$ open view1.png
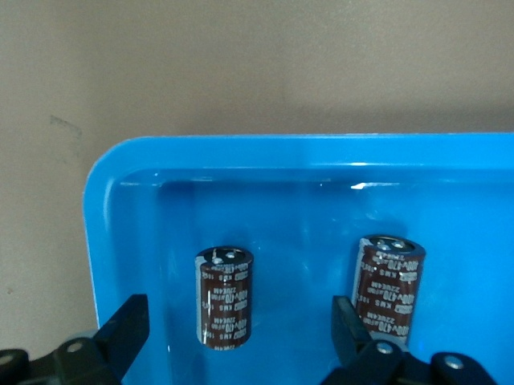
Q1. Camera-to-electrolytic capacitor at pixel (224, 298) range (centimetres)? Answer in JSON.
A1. {"estimate_cm": 15.0}

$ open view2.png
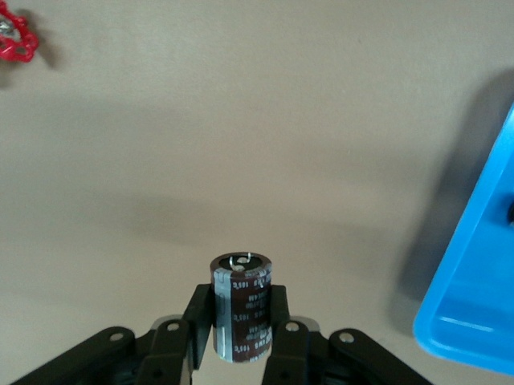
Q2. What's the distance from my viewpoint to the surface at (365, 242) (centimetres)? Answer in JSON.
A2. {"estimate_cm": 29.7}

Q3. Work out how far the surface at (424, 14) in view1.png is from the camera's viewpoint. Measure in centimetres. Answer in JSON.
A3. {"estimate_cm": 14.3}

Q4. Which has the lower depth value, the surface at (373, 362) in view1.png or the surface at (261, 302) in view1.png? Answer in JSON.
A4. {"estimate": "surface at (373, 362) in view1.png"}

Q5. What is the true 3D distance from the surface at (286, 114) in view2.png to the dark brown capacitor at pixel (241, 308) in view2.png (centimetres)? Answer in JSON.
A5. {"estimate_cm": 17.8}

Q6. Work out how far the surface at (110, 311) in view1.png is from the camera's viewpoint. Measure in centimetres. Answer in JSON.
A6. {"estimate_cm": 16.0}

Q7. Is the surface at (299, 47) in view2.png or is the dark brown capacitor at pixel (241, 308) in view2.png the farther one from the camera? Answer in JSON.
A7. {"estimate": "surface at (299, 47) in view2.png"}

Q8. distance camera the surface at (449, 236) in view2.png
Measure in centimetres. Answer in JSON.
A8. {"estimate_cm": 28.8}

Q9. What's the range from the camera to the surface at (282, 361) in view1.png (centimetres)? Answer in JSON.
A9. {"estimate_cm": 18.8}

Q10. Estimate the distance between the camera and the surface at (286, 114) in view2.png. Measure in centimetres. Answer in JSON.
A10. {"estimate_cm": 26.9}

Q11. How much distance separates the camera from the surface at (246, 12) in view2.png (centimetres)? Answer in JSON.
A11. {"estimate_cm": 24.8}

